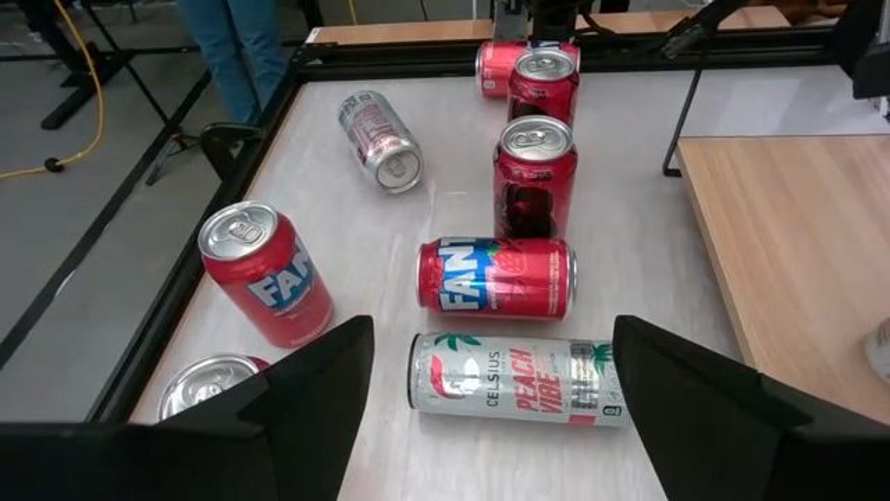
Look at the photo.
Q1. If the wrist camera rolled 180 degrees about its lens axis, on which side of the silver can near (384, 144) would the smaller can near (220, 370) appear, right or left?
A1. Right.

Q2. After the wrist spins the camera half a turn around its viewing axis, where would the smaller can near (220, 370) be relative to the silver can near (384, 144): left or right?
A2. Right.

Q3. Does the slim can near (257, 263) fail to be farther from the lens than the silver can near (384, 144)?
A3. Yes.

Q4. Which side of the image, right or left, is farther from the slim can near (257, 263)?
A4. Right.

